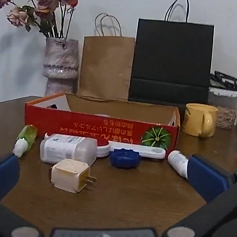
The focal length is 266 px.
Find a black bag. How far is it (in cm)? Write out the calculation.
Position in the image: (171, 61)
Edge pixels: (134, 47), (211, 57)
Apparent size = sqrt((211 - 134)^2 + (57 - 47)^2) = 78 px
Real size: about 24.9 cm
Distance from the camera = focal length * real size / apparent size = 266 * 24.9 / 78 = 84.9 cm
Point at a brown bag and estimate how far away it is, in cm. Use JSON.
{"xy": [106, 68], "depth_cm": 92.5}
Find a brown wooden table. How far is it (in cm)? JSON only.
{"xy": [139, 196], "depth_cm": 34.9}
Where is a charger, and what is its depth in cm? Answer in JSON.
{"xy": [70, 174], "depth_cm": 34.4}
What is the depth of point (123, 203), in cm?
33.0
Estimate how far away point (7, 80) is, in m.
1.16
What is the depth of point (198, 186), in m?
0.11
